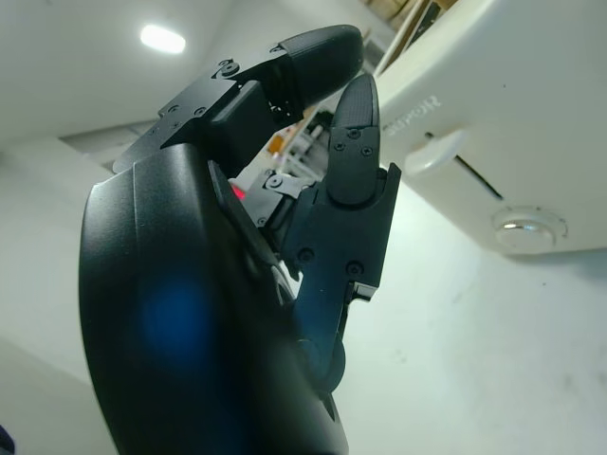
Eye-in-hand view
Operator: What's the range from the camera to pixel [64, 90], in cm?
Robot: 235.7 cm
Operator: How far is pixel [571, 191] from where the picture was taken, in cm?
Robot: 14.3 cm
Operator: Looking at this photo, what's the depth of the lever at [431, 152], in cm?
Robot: 15.3 cm
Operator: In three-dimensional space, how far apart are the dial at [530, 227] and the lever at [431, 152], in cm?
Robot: 7.6 cm
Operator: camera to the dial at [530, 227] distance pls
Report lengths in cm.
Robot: 16.2 cm
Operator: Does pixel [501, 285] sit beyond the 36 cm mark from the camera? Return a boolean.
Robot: False
